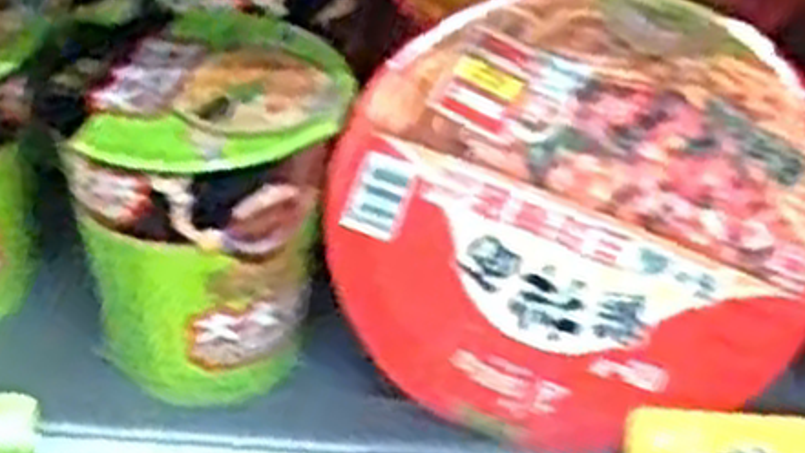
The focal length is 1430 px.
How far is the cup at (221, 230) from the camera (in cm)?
59.5
